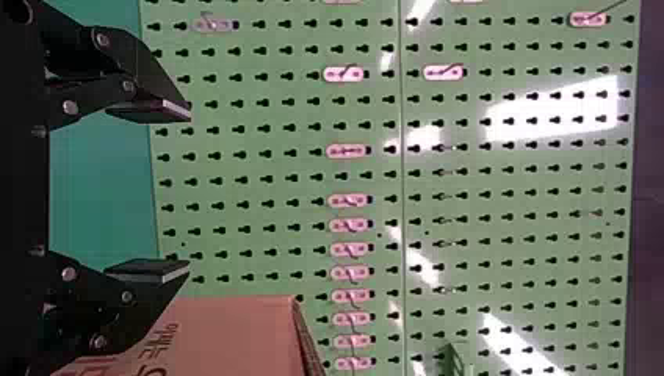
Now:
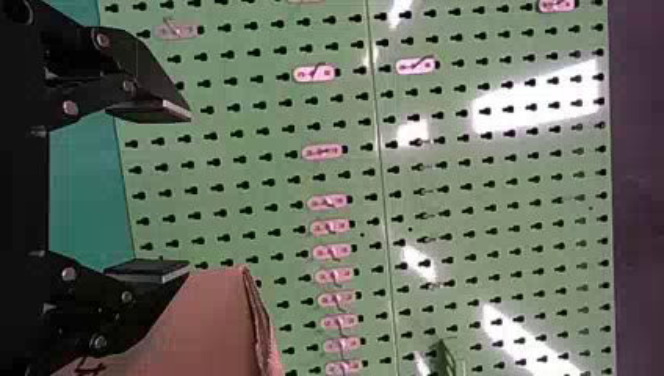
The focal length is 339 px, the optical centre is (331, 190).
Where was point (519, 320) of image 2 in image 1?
[528, 329]
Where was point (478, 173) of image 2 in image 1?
[497, 181]
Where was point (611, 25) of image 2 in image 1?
[642, 44]
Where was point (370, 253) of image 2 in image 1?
[386, 253]
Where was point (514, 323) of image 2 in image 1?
[523, 332]
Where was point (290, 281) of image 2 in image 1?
[306, 275]
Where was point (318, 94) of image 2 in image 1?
[346, 95]
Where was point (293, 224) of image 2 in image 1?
[313, 220]
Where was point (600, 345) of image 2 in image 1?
[607, 360]
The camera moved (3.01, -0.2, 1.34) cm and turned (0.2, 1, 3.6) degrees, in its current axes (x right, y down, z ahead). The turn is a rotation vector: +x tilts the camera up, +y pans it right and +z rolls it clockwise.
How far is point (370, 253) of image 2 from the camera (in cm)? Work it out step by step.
Match in image 1: (386, 253)
Lens distortion: small
Corrected for the turn = (386, 253) rotated by (-0.2, -1, -3.6) degrees = (384, 251)
Disparity in x = 384 - 370 = 14 px
Pixels from centre = 384 - 331 = 53 px
Depth = (focal length * move right - pixels from centre * move ahead) / disparity = (339 * 3.01 - 53 * 1.34) / 14 = (1020.39 - 71.02) / 14 = 949.37 / 14 = 67.8 cm
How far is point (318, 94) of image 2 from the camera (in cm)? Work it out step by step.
Match in image 1: (346, 95)
Lens distortion: small
Corrected for the turn = (346, 95) rotated by (-0.2, -1, -3.6) degrees = (334, 96)
Disparity in x = 334 - 318 = 16 px
Pixels from centre = 334 - 331 = 3 px
Depth = (focal length * move right - pixels from centre * move ahead) / disparity = (339 * 3.01 - 3 * 1.34) / 16 = (1020.39 - 4.02) / 16 = 1016.37 / 16 = 63.5 cm
